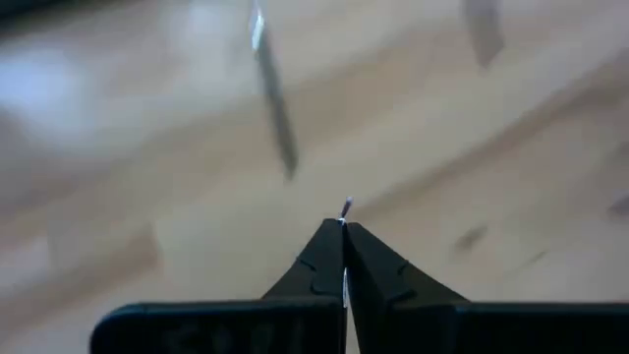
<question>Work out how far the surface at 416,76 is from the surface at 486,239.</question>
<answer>roughly 0.13 meters</answer>
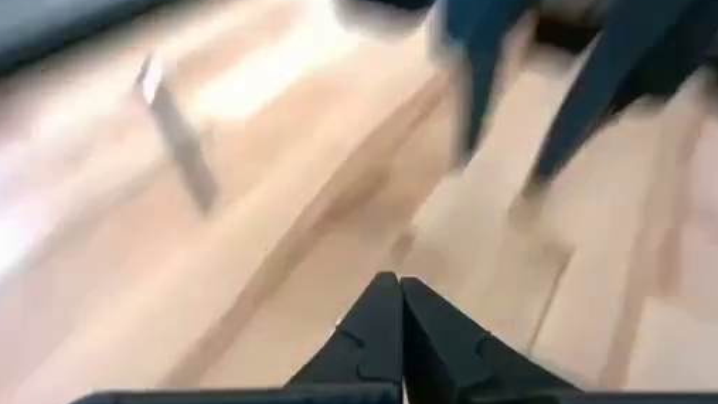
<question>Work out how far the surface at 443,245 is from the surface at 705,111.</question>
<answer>roughly 0.28 meters</answer>
